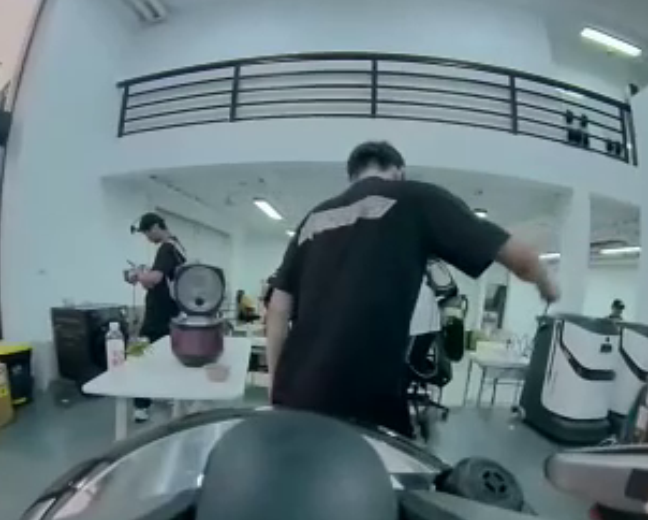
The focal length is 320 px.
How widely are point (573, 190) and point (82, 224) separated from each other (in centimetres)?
529.5

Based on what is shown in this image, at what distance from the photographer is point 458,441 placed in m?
2.164

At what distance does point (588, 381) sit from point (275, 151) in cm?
351.1

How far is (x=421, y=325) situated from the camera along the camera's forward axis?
177.6 centimetres

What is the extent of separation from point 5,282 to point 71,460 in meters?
2.001

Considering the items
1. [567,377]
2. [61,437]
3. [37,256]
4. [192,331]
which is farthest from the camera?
[37,256]

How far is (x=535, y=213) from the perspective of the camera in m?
4.833

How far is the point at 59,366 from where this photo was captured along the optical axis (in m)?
2.240

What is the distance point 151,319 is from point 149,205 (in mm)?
2805

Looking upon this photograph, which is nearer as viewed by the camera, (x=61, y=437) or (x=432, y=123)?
(x=61, y=437)

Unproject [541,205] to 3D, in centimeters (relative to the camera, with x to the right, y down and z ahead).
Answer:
(309.9, -89.4, 432.5)

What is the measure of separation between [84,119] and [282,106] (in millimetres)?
2226

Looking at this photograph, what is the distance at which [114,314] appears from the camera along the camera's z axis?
8.767 ft

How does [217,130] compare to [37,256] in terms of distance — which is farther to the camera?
[217,130]

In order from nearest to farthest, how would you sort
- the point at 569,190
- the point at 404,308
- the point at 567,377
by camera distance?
the point at 404,308 → the point at 567,377 → the point at 569,190

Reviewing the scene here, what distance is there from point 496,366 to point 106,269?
458.1 cm

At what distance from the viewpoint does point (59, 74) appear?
105.47 inches

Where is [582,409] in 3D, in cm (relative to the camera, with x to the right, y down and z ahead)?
(213.9, 108.2, 208.0)

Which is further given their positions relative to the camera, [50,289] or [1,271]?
[50,289]

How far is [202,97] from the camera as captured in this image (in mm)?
3558

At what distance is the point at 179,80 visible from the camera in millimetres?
3605

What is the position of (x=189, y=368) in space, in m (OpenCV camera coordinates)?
(-0.571, 0.446, 1.244)

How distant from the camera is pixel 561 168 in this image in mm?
3085
